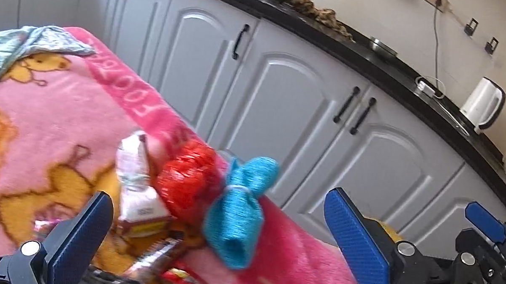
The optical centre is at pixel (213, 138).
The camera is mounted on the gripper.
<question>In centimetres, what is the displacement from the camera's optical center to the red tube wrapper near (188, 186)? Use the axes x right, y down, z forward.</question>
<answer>[-2.6, 6.1, 24.9]</answer>
